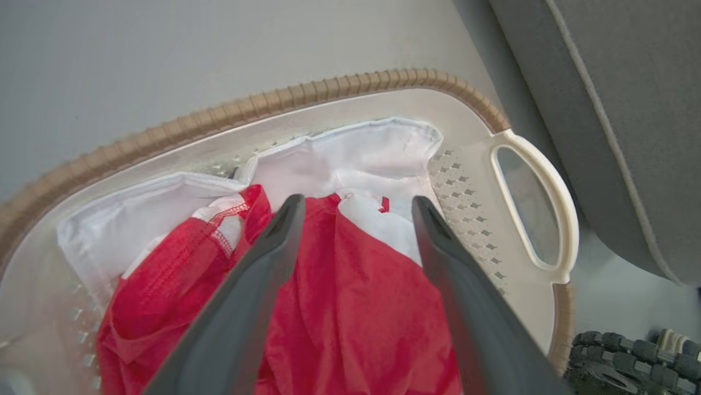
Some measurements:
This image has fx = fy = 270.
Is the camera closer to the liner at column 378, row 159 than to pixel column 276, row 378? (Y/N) N
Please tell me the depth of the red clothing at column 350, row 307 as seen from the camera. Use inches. It's roughly 7.0 inches from the lens.
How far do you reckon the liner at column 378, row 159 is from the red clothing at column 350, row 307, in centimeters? About 12.9 centimeters.
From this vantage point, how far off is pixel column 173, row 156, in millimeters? About 132 millimeters.
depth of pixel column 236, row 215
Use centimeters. Its depth is about 18.2 centimeters.
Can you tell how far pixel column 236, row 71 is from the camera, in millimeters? Maybe 284 millimeters.
